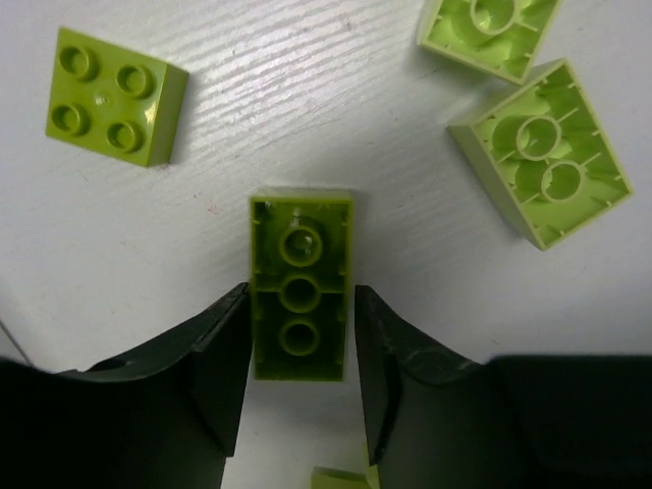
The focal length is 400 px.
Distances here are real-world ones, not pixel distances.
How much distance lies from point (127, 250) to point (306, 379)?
0.264 ft

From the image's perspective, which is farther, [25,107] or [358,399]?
[358,399]

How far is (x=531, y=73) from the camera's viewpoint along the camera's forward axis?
0.391 ft

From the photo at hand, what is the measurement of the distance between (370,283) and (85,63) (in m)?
0.116

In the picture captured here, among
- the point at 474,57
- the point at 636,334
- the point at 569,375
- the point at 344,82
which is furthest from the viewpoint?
the point at 636,334

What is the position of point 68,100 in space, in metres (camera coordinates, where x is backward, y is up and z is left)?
(-0.115, 0.043, 0.073)

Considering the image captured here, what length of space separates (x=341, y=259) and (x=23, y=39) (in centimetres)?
12.4

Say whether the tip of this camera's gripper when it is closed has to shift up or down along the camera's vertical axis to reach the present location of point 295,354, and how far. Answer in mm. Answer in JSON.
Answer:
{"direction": "down", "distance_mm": 18}

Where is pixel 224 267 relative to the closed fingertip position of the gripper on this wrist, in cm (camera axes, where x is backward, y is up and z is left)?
(0.0, 1.0, 3.0)

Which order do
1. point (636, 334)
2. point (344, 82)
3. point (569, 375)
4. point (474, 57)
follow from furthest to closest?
1. point (636, 334)
2. point (344, 82)
3. point (474, 57)
4. point (569, 375)

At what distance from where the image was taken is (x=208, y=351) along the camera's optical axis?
0.088 metres

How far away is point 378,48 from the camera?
5.09 inches

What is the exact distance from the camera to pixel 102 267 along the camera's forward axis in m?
0.149

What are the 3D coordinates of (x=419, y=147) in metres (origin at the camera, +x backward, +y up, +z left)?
(-0.138, 0.035, -0.035)

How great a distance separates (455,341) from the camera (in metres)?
0.159

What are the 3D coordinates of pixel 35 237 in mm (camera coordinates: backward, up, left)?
(-146, 4, 104)

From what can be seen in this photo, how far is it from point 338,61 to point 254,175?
4.7 cm

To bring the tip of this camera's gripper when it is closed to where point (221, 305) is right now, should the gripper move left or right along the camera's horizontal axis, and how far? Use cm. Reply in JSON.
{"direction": "left", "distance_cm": 2.3}

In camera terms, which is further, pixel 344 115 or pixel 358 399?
pixel 358 399

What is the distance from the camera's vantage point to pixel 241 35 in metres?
0.128

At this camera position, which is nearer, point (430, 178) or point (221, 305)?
point (221, 305)

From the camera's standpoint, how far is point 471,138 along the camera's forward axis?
120 millimetres

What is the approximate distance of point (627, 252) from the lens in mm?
149

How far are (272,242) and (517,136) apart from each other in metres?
0.080

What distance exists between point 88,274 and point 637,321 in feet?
0.704

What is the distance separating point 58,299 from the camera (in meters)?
0.153

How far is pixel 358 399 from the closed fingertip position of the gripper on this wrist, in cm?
5.4
